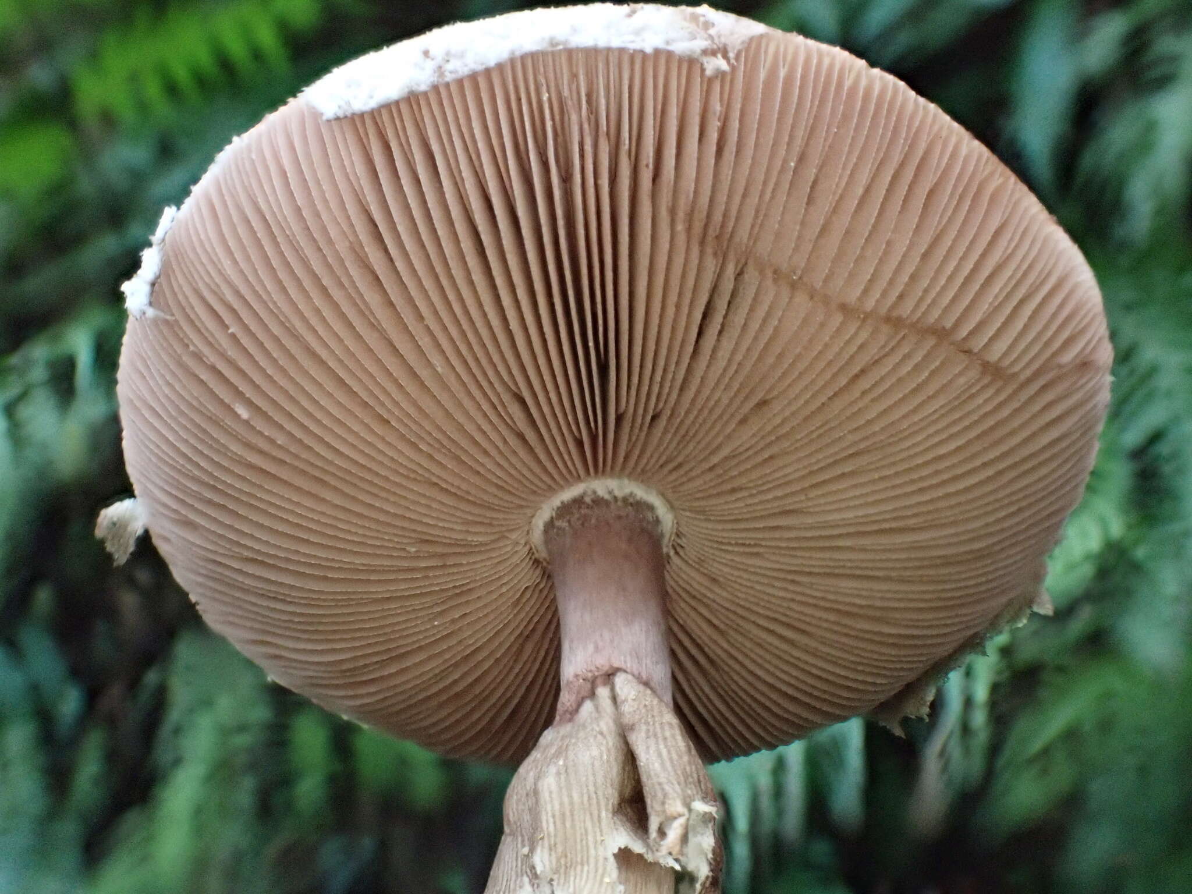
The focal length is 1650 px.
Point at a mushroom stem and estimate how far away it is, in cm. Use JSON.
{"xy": [609, 598], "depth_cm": 18.9}
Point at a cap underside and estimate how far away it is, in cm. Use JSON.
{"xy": [613, 354], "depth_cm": 17.3}
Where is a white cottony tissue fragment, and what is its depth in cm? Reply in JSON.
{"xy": [148, 269], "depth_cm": 16.4}
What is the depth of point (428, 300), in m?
0.165
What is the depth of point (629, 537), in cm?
19.5
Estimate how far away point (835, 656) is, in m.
0.205
